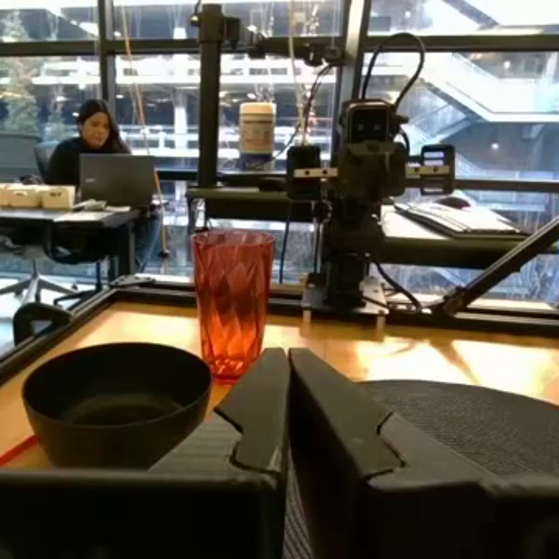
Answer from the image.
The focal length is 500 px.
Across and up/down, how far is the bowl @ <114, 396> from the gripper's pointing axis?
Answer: left by 0.121 m and down by 0.214 m
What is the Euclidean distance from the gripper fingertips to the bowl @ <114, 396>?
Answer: 0.408 m
